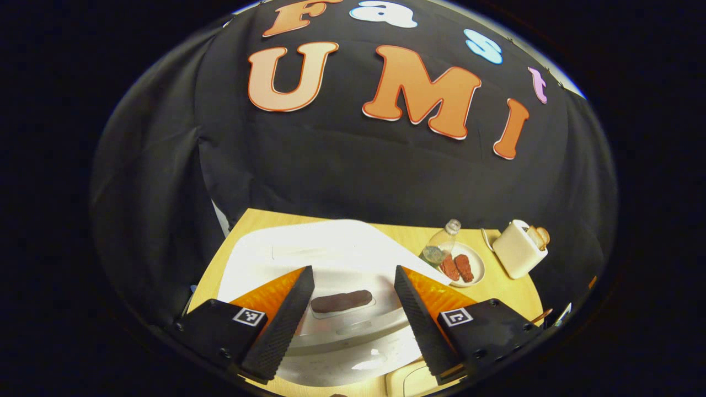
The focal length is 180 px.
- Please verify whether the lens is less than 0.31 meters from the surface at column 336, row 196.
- no
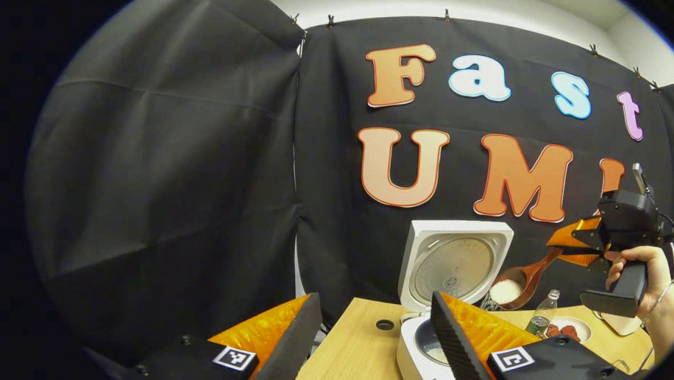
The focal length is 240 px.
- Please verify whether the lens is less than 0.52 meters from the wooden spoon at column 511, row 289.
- yes
